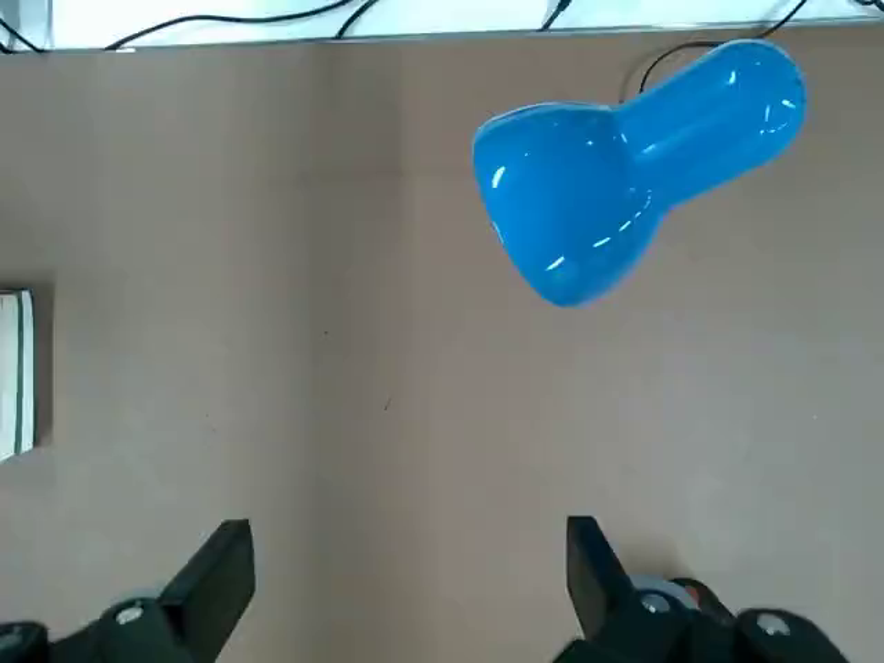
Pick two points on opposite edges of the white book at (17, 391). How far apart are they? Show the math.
Actual size ≈ 16.7 cm
Opposite edges: (17, 292), (17, 453)
Size in the image = 453 − 292 = 161 px
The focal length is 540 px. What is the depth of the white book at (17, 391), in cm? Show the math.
Depth = focal length × actual size / size in the image = 540 × 16.7 / 161 = 56.0 cm
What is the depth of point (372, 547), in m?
0.563
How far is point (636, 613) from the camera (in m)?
0.093
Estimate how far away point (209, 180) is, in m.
0.554
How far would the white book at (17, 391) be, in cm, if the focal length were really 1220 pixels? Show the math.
Depth = focal length × actual size / size in the image = 1220 × 16.7 / 161 = 126.5 cm
